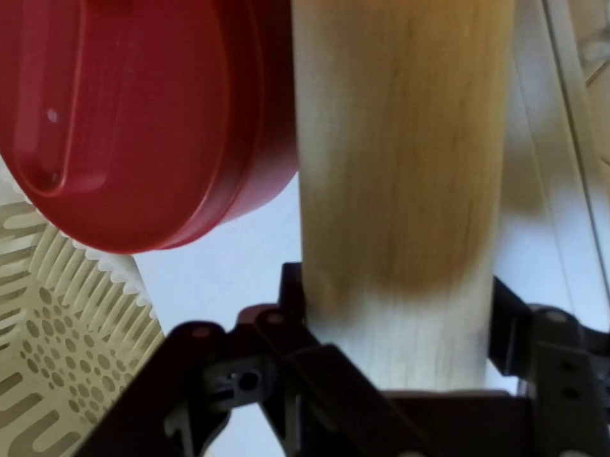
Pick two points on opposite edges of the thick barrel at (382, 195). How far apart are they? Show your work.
Real span ≈ 5.1 cm
Endpoints: (300, 195), (500, 195)
Apparent span = 500 − 300 = 200 px
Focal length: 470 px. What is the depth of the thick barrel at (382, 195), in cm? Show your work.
Distance from the camera = focal length × real span ÷ apparent span = 470 × 5.1 ÷ 200 = 12.0 cm
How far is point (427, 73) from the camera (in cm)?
10.2
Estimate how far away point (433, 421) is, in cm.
8.8
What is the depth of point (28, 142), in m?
0.162
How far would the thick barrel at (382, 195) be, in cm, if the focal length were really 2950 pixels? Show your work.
Distance from the camera = focal length × real span ÷ apparent span = 2950 × 5.1 ÷ 200 = 75.2 cm
